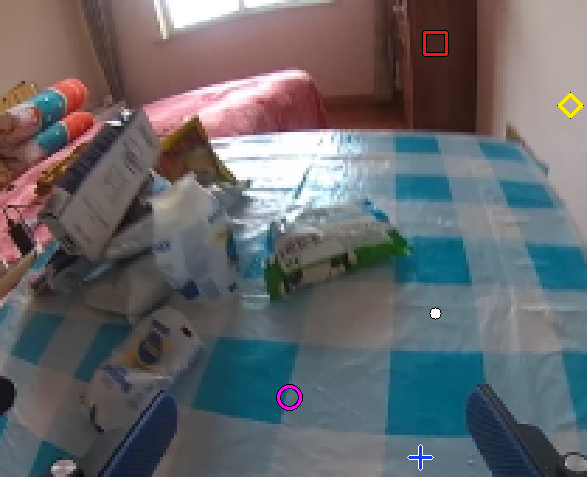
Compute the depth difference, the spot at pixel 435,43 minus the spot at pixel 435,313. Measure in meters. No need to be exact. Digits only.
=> 1.08
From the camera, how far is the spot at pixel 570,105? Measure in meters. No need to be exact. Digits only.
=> 0.57
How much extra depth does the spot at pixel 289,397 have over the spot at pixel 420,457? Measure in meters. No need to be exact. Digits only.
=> 0.04
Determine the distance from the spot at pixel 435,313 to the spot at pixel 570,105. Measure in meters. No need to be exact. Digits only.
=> 0.73
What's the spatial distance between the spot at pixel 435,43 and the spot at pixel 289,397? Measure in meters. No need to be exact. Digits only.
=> 1.59
